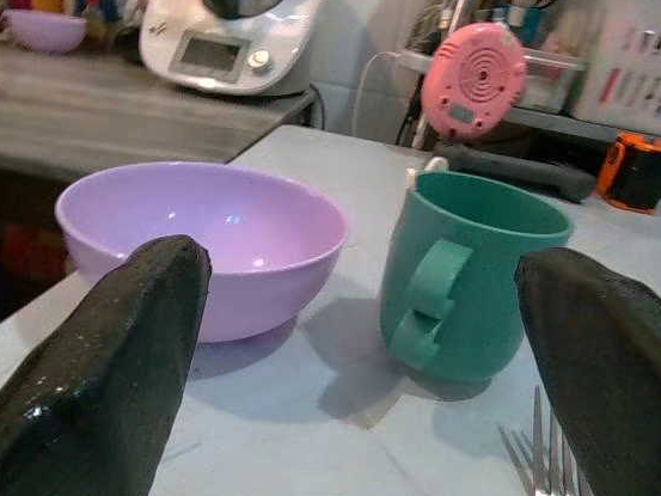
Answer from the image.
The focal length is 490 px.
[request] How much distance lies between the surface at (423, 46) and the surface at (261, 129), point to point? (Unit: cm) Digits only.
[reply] 35.3
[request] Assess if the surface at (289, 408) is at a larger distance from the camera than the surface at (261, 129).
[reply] no
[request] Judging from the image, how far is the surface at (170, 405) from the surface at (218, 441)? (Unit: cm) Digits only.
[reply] 13.3
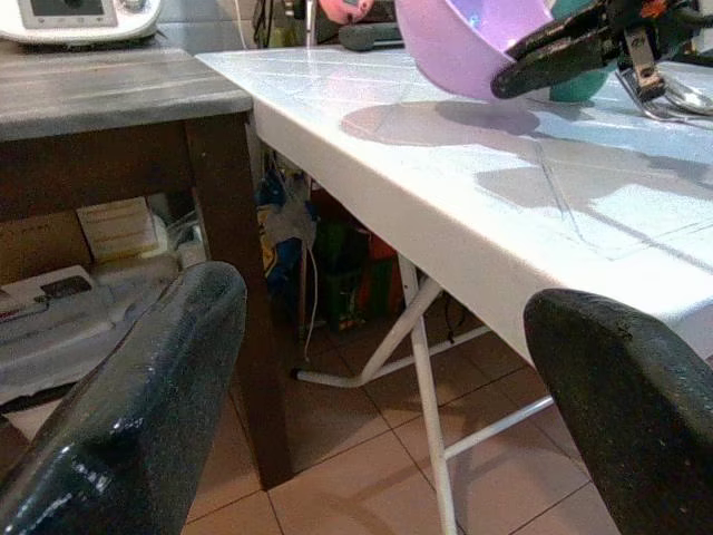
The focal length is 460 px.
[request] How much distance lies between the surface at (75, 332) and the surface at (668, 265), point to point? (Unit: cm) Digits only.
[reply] 91.6
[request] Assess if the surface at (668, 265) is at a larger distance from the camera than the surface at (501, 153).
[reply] no
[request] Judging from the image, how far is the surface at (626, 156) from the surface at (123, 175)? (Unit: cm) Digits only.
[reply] 44.7
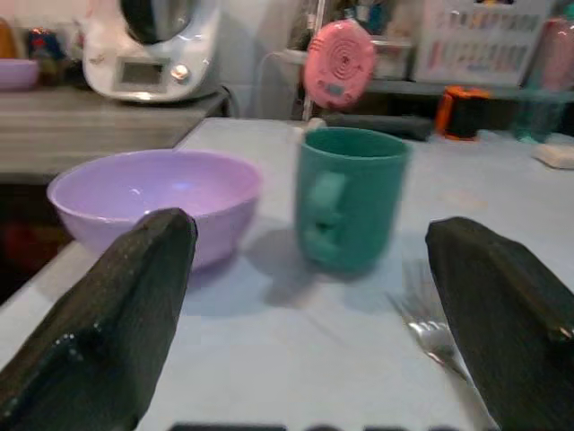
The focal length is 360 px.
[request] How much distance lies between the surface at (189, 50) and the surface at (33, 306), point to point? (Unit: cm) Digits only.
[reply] 70.6
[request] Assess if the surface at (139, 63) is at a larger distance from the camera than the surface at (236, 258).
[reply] yes
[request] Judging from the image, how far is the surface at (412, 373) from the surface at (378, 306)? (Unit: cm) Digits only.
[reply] 5.3
